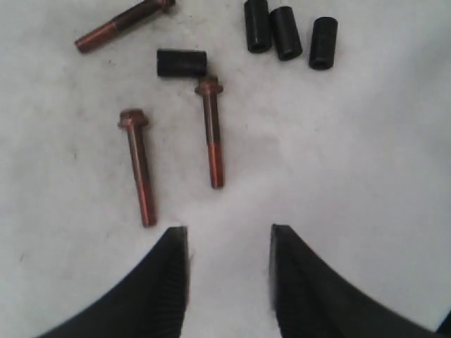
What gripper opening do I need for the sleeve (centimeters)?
1.8 cm
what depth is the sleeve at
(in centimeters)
23.0 cm
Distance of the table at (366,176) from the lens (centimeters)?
25.5 cm
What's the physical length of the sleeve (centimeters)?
3.3 cm
